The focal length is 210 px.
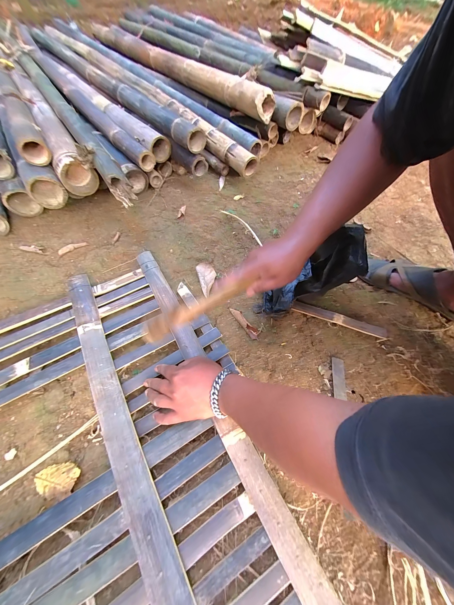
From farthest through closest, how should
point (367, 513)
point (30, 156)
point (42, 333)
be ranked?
point (30, 156)
point (42, 333)
point (367, 513)

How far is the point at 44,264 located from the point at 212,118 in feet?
2.74

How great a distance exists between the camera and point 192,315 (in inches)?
18.54

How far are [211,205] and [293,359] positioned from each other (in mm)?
585

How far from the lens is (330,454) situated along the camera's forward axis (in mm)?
150

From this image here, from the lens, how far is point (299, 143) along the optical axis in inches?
39.99

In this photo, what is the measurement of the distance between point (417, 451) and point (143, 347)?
42.1 cm

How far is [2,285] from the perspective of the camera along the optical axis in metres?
0.53

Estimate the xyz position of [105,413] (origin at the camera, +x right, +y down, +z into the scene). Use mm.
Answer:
(-205, 187, 353)

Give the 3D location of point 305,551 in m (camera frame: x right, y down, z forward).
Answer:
(0.105, 0.330, 0.278)

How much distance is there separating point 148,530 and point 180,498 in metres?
0.05

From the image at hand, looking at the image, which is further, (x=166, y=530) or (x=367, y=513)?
(x=166, y=530)

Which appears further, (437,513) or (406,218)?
(406,218)

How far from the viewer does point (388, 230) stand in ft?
2.33

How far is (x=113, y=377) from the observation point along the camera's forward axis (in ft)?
1.27

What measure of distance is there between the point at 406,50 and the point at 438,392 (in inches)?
63.23

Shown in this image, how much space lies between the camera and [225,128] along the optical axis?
830 mm

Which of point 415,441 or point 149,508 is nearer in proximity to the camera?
point 415,441

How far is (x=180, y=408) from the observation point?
1.100 ft

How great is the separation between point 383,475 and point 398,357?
41.3 cm

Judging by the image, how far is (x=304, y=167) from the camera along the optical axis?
0.94 metres

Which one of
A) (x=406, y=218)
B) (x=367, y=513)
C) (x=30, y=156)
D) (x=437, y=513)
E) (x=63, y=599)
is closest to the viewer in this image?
(x=437, y=513)

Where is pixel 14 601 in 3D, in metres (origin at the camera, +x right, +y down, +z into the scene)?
(-0.260, 0.366, 0.256)
